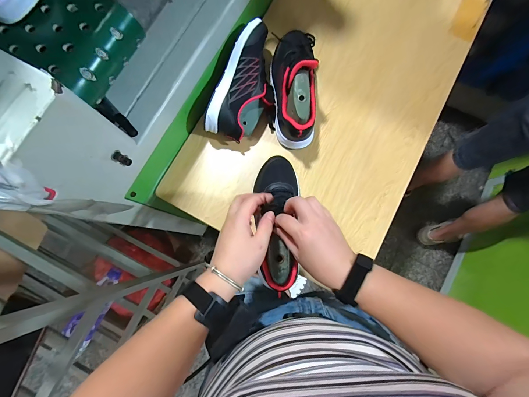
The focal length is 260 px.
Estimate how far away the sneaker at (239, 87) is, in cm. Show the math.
Opposite edges: (260, 18), (210, 133)
Actual size parallel to the image plane ≈ 26.3 cm
Apparent size = √((260 − 210)² + (133 − 18)²) = 125 px
Depth = focal length × actual size / apparent size = 260 × 26.3 / 125 = 54.7 cm
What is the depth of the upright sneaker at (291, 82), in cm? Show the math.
Opposite edges: (296, 29), (290, 149)
Actual size parallel to the image plane ≈ 24.6 cm
Apparent size = √((296 − 290)² + (149 − 29)²) = 120 px
Depth = focal length × actual size / apparent size = 260 × 24.6 / 120 = 53.3 cm
